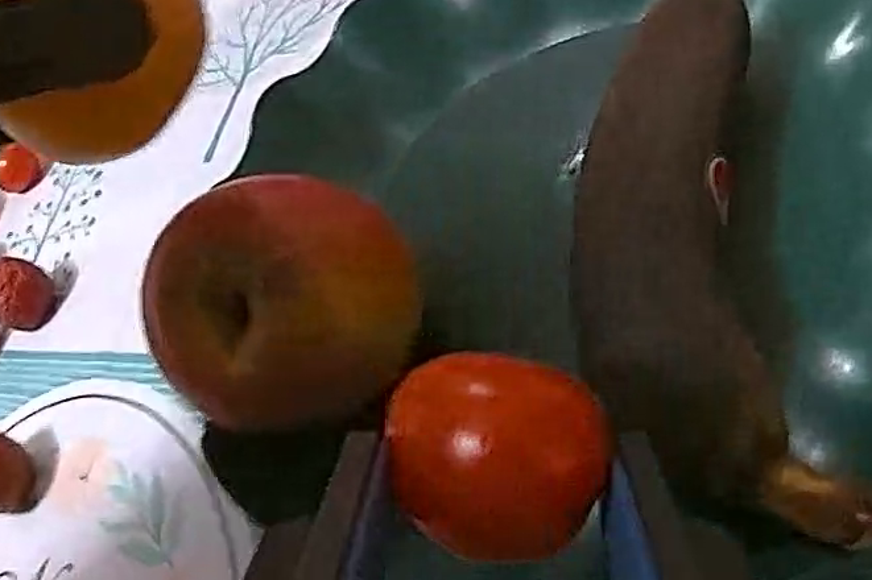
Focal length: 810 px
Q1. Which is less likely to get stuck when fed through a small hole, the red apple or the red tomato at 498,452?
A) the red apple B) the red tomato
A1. B)

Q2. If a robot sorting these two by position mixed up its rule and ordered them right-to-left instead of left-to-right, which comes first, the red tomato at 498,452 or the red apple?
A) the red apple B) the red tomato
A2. B)

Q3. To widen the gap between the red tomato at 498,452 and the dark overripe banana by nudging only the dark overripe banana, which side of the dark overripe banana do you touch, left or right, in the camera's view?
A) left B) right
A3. A)

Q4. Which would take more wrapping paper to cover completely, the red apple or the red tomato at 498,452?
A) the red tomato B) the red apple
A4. B)

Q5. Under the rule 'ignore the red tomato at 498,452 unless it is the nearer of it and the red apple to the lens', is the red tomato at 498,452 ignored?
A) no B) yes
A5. A)

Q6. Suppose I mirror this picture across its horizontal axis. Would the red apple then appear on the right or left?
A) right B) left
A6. B)

